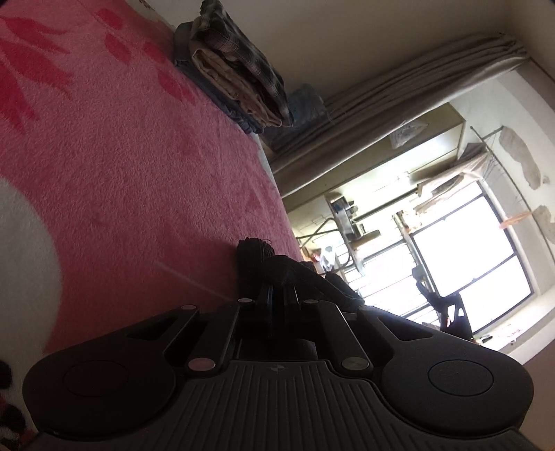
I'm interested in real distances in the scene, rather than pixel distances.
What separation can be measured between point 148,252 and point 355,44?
1.51 metres

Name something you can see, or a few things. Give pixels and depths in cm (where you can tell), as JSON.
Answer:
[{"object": "bright barred window", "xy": [461, 256]}, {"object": "pink blanket", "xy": [138, 166], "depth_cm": 16.3}, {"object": "dark garment", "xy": [255, 258]}, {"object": "pale curtain", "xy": [398, 101], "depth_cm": 121.2}]

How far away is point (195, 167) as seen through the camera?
23.7 cm

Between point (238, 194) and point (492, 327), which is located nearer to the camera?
point (238, 194)

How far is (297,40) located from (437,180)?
1.53 meters

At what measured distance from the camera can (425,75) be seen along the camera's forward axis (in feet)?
3.79

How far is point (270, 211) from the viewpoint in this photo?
364mm

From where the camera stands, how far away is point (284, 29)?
990mm

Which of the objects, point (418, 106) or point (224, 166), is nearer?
point (224, 166)

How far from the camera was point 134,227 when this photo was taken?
13.8 centimetres

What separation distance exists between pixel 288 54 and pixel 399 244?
2228mm

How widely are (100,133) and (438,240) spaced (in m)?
2.97

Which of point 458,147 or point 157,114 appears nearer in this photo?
point 157,114

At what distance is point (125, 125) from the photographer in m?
0.17

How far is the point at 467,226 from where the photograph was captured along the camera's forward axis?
90.77 inches

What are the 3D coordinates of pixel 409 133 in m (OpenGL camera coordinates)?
(0.854, 0.620, -1.464)

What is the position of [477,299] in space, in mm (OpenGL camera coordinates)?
(2094, -743, -2077)

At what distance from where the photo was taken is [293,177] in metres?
1.44
